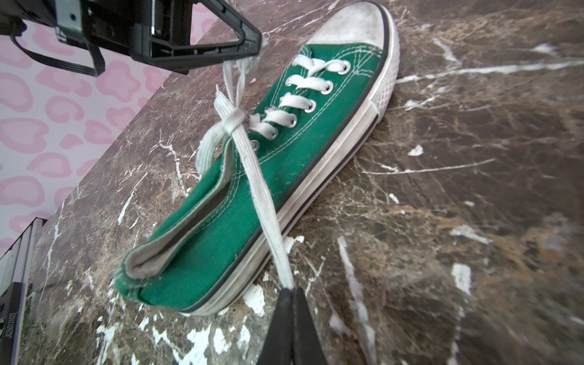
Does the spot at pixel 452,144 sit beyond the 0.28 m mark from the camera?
No.

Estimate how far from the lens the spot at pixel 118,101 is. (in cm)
52.3

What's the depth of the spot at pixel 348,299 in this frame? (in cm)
10.8

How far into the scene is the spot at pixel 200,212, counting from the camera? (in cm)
13.7

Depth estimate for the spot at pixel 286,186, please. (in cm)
12.6

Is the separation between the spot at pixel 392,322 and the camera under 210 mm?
Yes.

